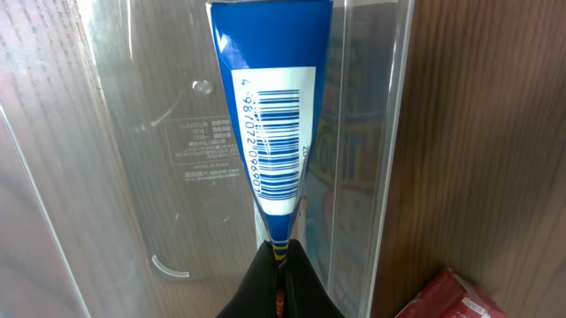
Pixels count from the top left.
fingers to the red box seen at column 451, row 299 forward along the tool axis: 4 in
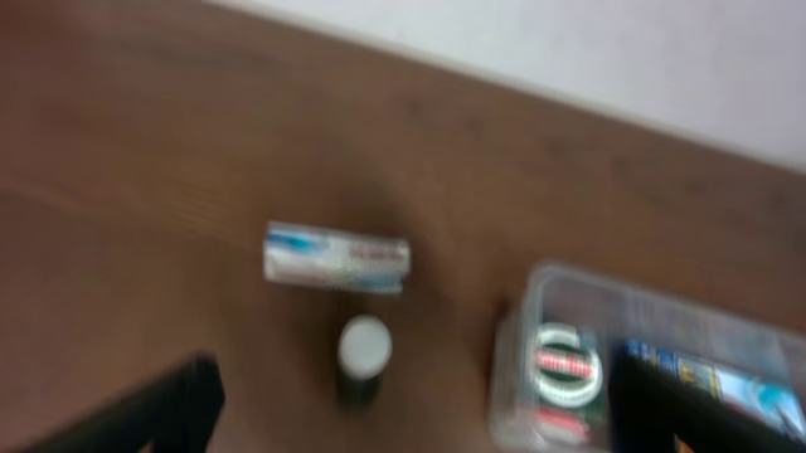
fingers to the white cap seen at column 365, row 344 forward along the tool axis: 5 in
